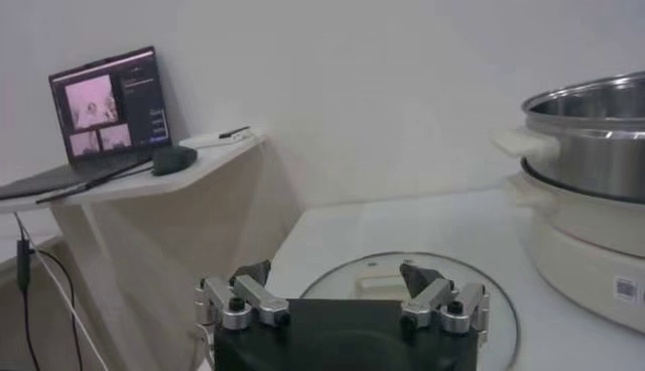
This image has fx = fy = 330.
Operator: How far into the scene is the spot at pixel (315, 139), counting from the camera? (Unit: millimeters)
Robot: Around 778 millimeters.
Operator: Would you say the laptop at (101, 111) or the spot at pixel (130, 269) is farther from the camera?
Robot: That would be the spot at pixel (130, 269).
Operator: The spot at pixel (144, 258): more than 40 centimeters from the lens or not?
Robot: yep
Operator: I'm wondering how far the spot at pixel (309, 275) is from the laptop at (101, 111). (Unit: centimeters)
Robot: Roughly 71.7 centimeters.
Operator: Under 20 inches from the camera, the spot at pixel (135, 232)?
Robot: nope
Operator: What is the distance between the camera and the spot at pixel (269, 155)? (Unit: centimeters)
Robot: That's 82.2 centimeters.
